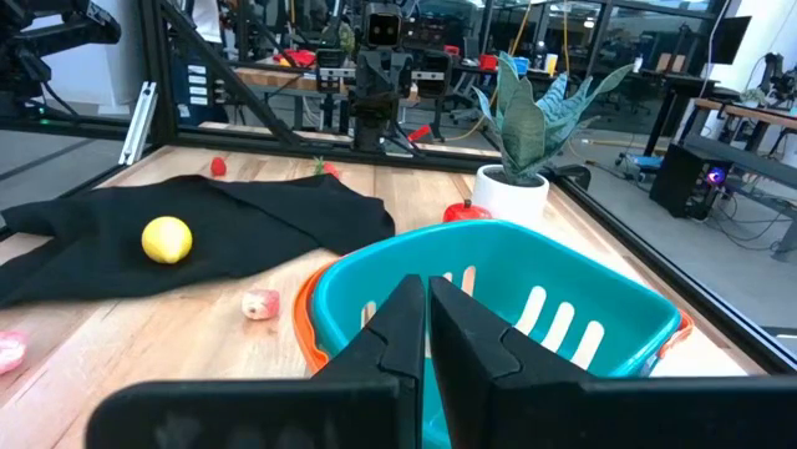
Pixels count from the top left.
Question: What distance along the pointing axis separates the jaws from the teal tupperware, in mm? Use a full sentence.
Answer: The along-axis distance from the fingertips to the teal tupperware works out to 229 mm.

Question: can u tell if the teal tupperware is left or right of gripper
Use a full sentence.
Answer: From the hand's current position, the teal tupperware is to the right.

